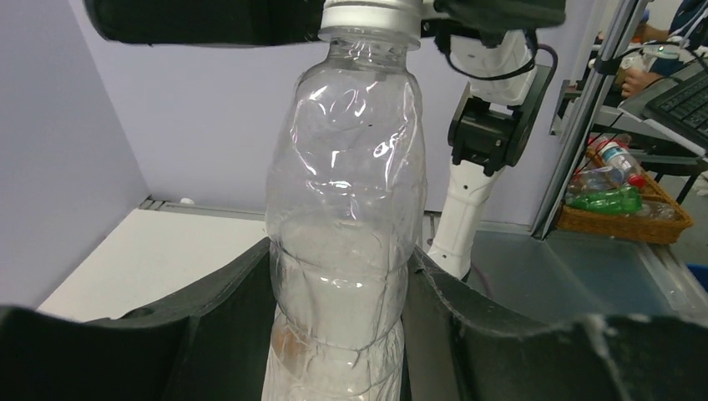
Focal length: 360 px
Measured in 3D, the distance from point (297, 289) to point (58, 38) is 89.2 cm.
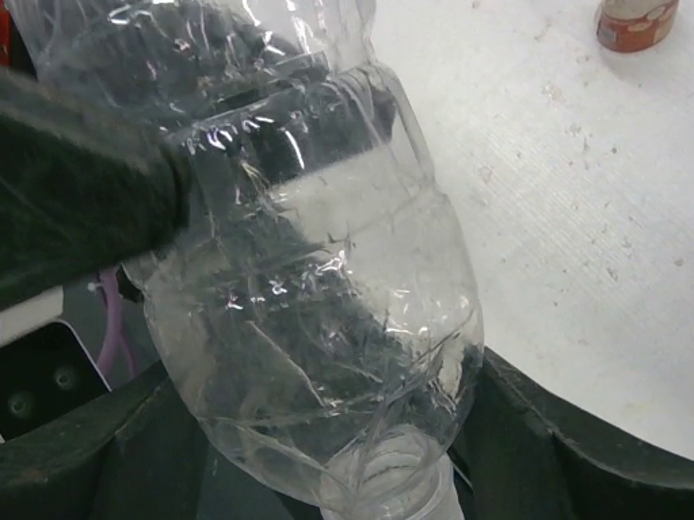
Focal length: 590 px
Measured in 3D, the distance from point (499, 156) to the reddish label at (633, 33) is 12.4 cm.
